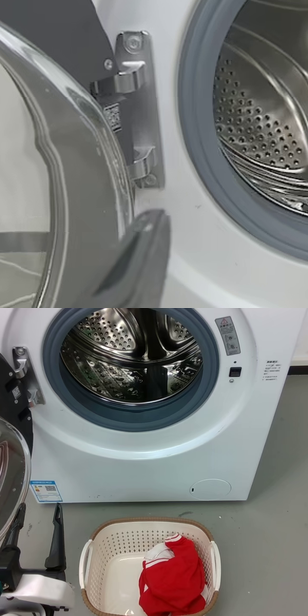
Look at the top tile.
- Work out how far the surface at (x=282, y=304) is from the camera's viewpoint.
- Around 20.6 in.
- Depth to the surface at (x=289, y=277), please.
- Around 20.2 in.
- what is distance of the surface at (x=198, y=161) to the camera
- Around 19.3 in.
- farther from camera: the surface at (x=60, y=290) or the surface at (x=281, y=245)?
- The surface at (x=281, y=245).
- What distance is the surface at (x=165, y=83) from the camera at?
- Around 18.6 in.
